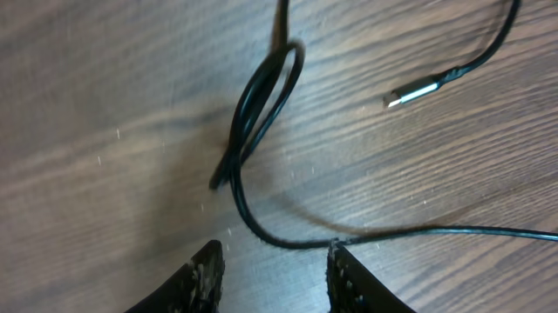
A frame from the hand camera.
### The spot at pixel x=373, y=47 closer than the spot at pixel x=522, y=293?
Yes

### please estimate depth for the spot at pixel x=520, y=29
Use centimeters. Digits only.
17.6

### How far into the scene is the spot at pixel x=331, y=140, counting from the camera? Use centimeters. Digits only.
17.5

